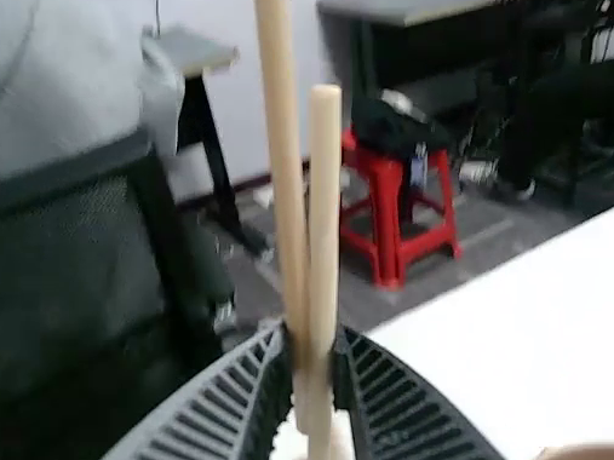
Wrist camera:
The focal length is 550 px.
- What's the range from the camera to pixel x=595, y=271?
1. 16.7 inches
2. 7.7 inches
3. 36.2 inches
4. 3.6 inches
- 1.
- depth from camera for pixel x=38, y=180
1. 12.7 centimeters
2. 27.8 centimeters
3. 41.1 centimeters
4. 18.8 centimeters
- 3.
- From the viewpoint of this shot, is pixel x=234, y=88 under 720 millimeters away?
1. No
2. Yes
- 1.
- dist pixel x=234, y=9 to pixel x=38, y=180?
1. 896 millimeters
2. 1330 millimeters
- 2.
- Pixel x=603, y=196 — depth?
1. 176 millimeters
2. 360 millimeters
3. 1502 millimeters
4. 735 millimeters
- 3.
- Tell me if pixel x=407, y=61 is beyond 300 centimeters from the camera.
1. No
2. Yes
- 1.
